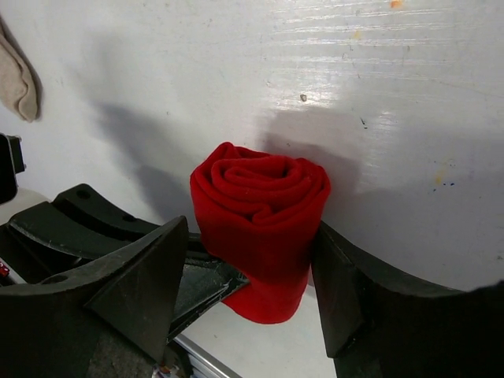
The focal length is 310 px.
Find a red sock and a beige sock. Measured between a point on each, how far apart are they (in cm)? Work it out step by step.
Red sock: at (260, 201), depth: about 10.9 cm
Beige sock: at (18, 94), depth: about 26.1 cm
Difference across the image: about 22.2 cm
Depth difference = 26.1 - 10.9 = 15.2 cm
Distance = sqrt(difference across the image^2 + depth difference^2) = sqrt(22.2^2 + 15.2^2) = 26.9 cm
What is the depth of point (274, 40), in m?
0.117
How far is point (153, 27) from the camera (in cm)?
15.1
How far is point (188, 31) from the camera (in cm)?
13.9
